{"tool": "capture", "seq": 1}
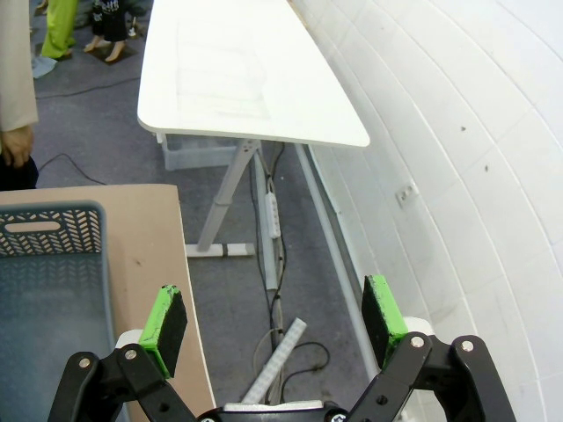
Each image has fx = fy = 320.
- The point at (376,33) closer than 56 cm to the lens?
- nope
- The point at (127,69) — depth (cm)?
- around 211.1 cm
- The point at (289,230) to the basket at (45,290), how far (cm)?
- around 155.5 cm
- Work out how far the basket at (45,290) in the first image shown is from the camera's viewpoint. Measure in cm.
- around 35.2 cm
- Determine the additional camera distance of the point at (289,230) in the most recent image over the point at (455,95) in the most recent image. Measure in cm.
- around 87.1 cm
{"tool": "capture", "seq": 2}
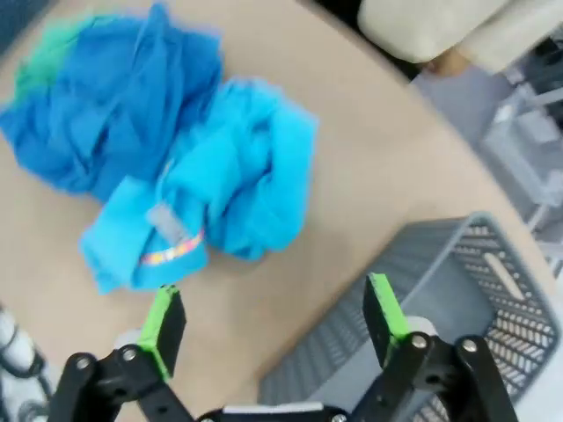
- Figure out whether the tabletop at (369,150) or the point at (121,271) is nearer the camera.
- the point at (121,271)
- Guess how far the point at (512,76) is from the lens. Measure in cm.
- around 134.0 cm
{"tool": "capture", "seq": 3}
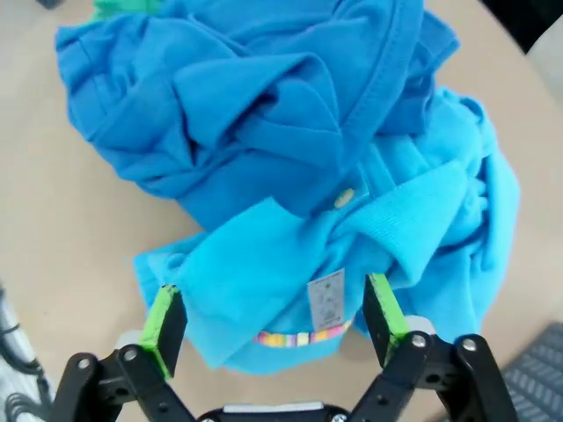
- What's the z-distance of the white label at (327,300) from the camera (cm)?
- around 13.9 cm
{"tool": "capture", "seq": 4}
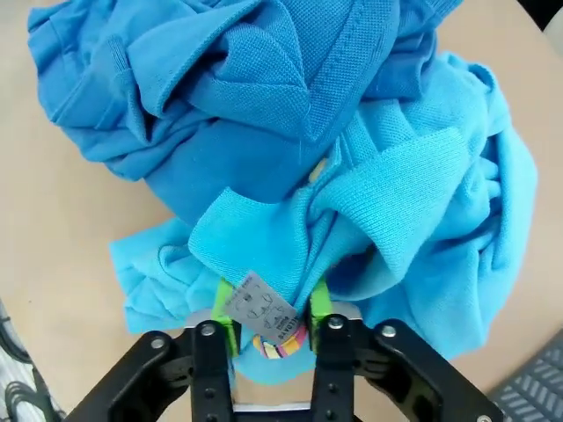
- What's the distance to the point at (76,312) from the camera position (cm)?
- around 22.1 cm
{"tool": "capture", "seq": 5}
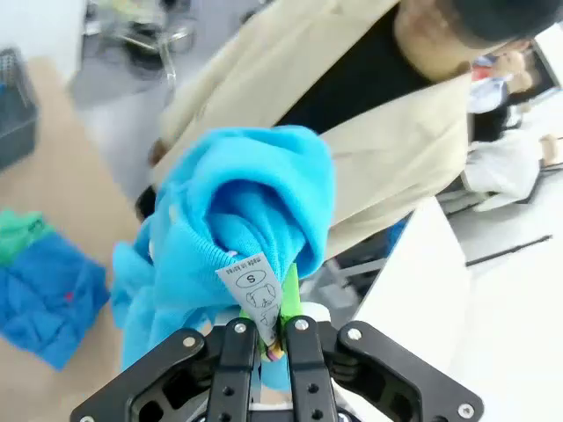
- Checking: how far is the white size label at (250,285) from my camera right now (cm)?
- around 10.3 cm
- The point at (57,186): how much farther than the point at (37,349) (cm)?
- around 18.2 cm
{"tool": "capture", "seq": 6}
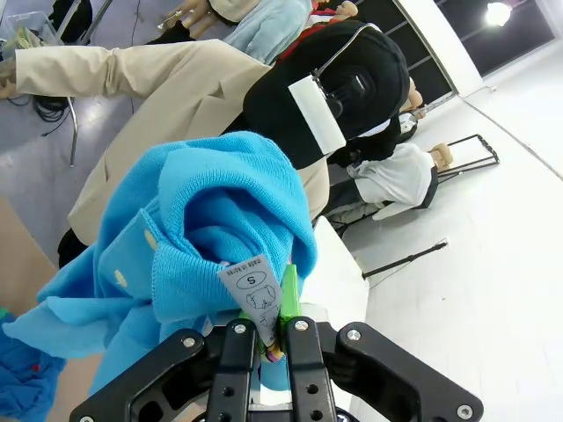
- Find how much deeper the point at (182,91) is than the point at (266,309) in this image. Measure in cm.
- around 34.0 cm
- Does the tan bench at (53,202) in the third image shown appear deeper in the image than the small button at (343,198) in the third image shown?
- yep
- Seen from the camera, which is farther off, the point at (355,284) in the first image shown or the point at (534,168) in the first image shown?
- the point at (355,284) in the first image shown
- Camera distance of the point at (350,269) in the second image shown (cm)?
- around 34.2 cm
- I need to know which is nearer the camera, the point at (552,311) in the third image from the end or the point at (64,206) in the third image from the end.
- the point at (552,311) in the third image from the end
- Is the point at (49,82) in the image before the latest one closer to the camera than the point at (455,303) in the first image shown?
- yep
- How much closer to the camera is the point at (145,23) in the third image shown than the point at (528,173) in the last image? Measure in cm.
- 188.1 cm
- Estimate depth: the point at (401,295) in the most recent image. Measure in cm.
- around 224.4 cm
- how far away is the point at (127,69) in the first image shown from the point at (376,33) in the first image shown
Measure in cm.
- around 187.6 cm
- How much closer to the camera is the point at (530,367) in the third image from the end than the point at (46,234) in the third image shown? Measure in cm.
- 7.5 cm
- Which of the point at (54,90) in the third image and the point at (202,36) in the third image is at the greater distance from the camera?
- the point at (54,90) in the third image
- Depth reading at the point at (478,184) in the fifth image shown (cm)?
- around 210.8 cm
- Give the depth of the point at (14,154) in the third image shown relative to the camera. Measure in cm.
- around 26.4 cm
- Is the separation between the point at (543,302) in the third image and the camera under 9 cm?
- nope
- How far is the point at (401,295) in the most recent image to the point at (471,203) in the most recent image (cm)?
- around 99.6 cm
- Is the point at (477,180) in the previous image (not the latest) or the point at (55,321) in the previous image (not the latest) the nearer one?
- the point at (55,321) in the previous image (not the latest)
